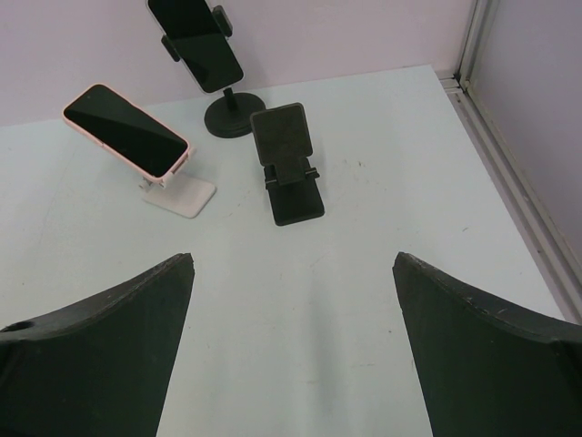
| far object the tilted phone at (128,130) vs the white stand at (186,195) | The white stand |
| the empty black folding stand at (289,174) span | 15 centimeters |
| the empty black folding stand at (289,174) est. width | 6 centimeters |
